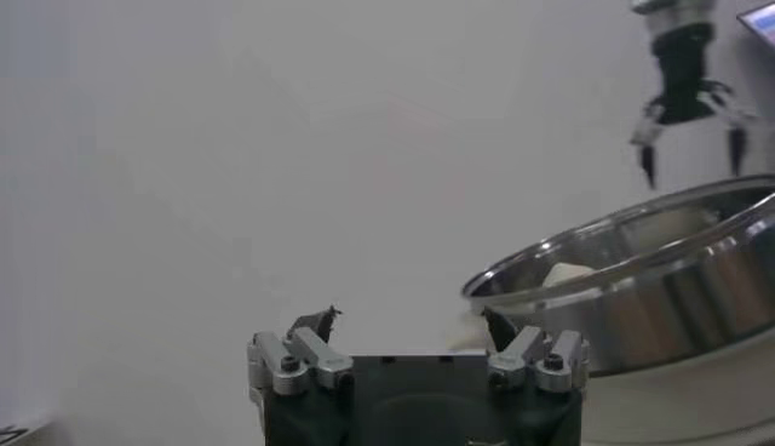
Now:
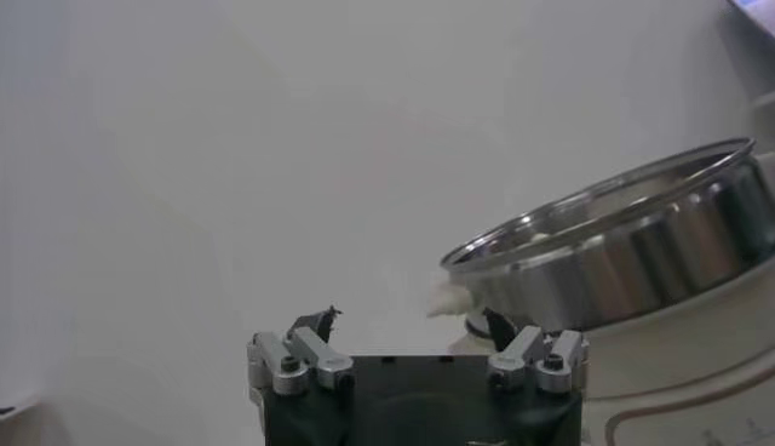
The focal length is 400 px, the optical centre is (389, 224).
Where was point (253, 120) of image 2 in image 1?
[269, 139]
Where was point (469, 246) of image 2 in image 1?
[488, 273]
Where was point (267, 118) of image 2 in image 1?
[282, 136]
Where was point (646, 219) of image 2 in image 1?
[679, 263]
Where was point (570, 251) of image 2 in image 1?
[600, 292]
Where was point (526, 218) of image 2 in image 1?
[546, 245]
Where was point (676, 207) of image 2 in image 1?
[711, 251]
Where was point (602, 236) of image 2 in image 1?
[633, 279]
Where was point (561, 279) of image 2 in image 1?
[588, 321]
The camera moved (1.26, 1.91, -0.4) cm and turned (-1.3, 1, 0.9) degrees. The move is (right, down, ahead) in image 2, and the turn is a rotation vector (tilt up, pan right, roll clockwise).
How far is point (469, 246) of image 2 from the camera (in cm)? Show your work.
In image 1: (488, 273)
Lens distortion: small
Without the rotation = (488, 273) rotated by (1.3, -1, -0.9) degrees = (481, 262)
Parallax in y = 262 - 246 = 16 px
Pixels from centre = 262 - 224 = 38 px
Depth = (focal length * move down - pixels from centre * move ahead) / parallax = (400 * 1.91 - 38 * (-0.4)) / 16 = (764 - (-15.2)) / 16 = 779.2 / 16 = 48.7 cm
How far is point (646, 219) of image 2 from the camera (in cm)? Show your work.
In image 1: (679, 263)
Lens distortion: small
Without the rotation = (679, 263) rotated by (1.3, -1, -0.9) degrees = (668, 249)
Parallax in y = 249 - 219 = 30 px
Pixels from centre = 249 - 224 = 25 px
Depth = (focal length * move down - pixels from centre * move ahead) / parallax = (400 * 1.91 - 25 * (-0.4)) / 30 = (764 - (-10)) / 30 = 774 / 30 = 25.8 cm
